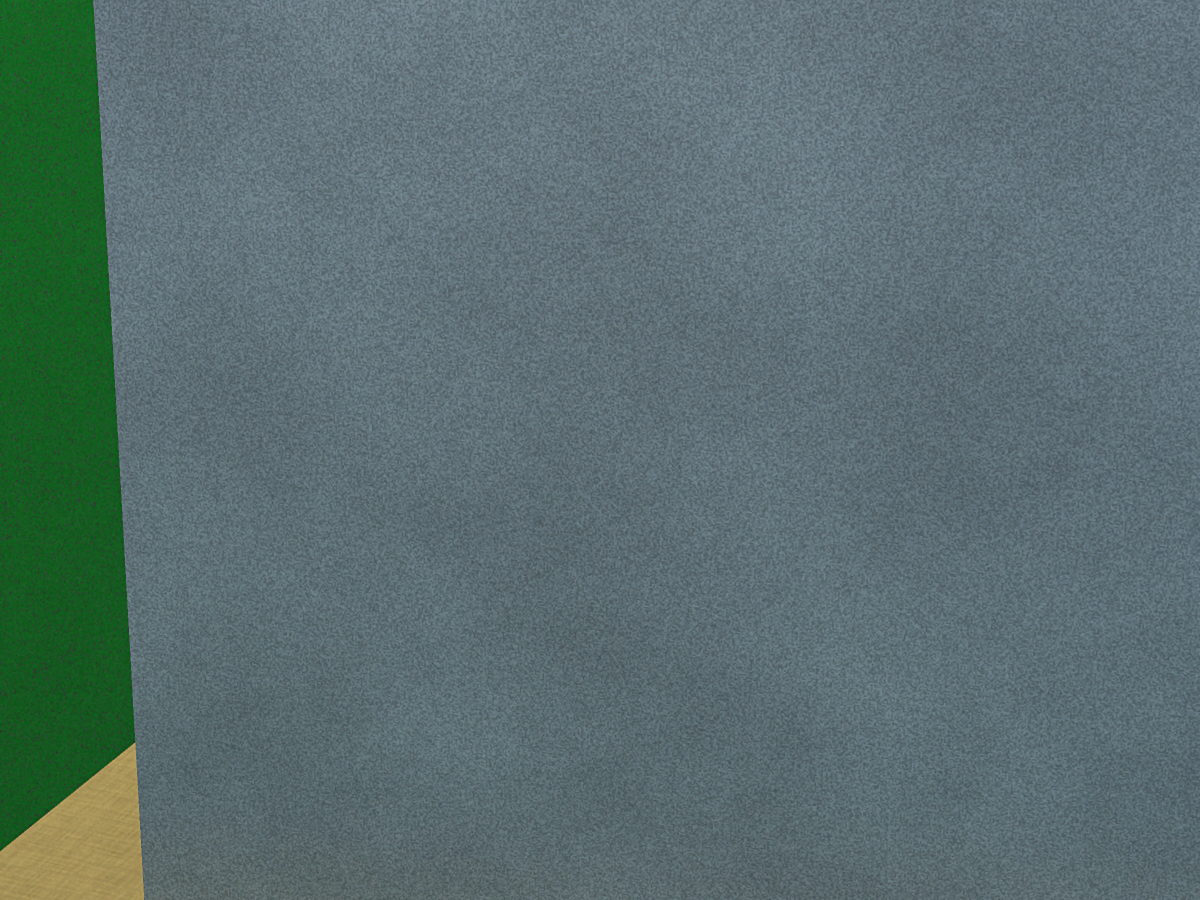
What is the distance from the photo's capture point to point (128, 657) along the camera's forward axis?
1684 mm

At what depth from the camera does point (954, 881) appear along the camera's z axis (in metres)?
0.64

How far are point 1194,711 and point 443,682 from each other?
5.80 inches

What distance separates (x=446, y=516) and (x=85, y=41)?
958mm

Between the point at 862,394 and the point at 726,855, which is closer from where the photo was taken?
the point at 862,394

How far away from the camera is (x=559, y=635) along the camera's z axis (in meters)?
0.65

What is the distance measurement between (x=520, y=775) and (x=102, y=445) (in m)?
0.99

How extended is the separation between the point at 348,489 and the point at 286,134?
0.235 ft

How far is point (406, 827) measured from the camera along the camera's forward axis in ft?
2.21

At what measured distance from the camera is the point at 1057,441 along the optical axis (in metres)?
0.60

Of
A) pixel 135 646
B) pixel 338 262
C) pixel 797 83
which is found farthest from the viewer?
pixel 135 646

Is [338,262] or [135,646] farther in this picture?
[135,646]

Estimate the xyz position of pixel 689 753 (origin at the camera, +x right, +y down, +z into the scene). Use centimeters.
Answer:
(1.7, 5.9, 64.9)

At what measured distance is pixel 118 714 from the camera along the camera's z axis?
168.4 centimetres

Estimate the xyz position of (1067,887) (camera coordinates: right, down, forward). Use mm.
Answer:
(89, 84, 637)

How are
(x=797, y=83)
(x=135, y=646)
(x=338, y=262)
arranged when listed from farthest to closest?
(x=135, y=646), (x=338, y=262), (x=797, y=83)

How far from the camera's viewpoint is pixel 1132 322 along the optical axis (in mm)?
592

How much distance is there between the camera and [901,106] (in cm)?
59.0

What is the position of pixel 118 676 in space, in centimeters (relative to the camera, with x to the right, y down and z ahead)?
(-24.2, 11.4, 167.8)

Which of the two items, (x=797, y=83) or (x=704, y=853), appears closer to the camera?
(x=797, y=83)

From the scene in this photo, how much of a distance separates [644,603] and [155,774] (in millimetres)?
117

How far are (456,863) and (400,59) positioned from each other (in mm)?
167

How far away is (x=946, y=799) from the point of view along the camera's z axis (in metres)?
0.64
